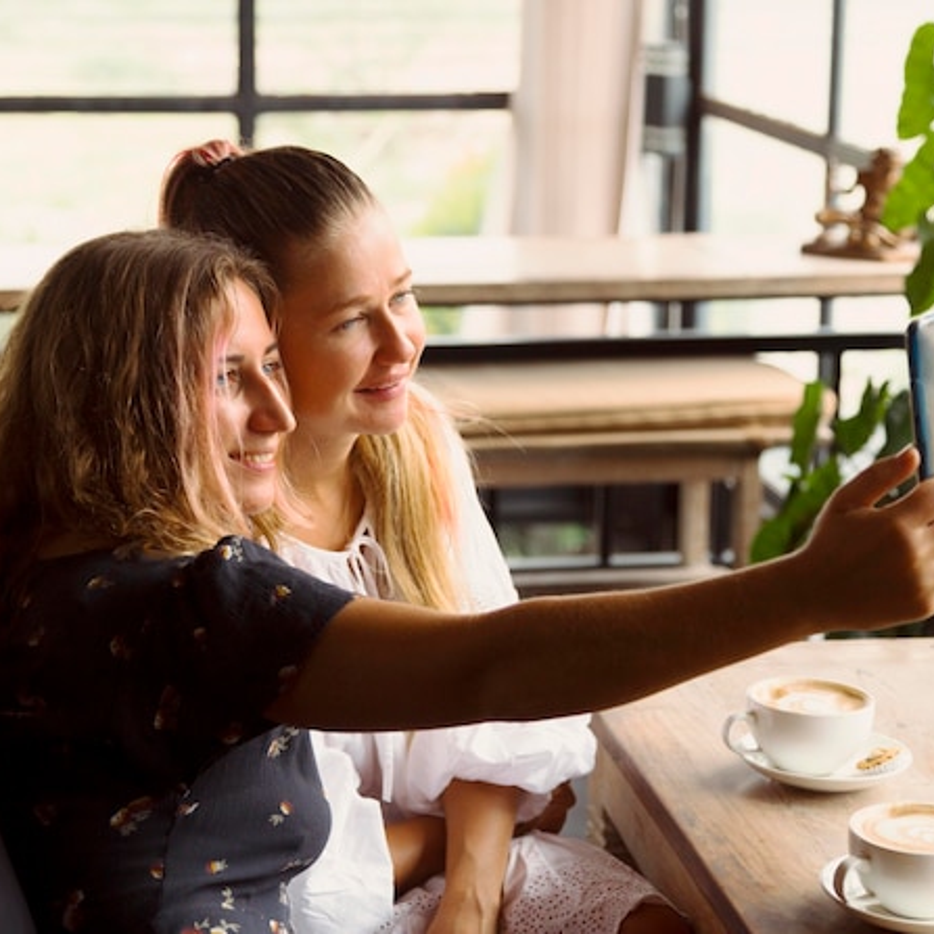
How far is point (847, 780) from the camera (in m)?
1.602
